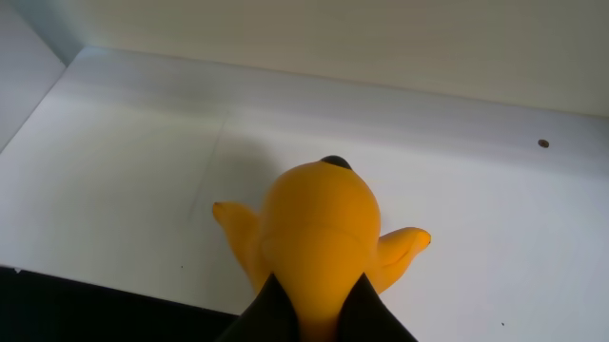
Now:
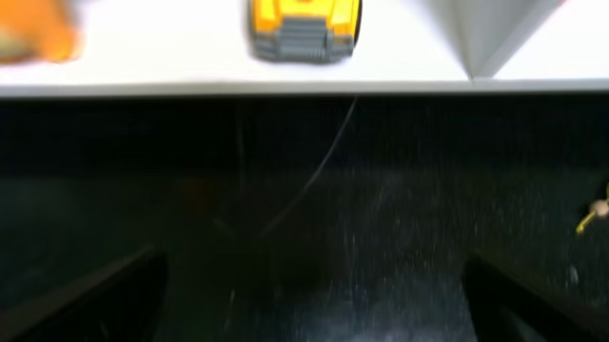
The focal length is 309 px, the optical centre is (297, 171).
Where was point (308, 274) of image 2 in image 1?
out of view
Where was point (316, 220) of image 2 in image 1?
out of view
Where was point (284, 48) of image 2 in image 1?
out of view
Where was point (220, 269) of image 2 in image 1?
out of view
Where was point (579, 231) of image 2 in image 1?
out of view
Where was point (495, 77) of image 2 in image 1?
out of view
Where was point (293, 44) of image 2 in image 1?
out of view
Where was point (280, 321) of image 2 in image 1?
out of view
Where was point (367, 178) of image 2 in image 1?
out of view
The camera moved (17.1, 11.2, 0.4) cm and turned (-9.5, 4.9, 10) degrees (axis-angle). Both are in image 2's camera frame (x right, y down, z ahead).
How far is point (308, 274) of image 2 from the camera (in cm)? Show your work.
In image 1: out of view, so can't triangulate
Estimated depth ≈ 23.6 cm
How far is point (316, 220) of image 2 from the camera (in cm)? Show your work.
In image 1: out of view, so can't triangulate
Estimated depth ≈ 25.1 cm
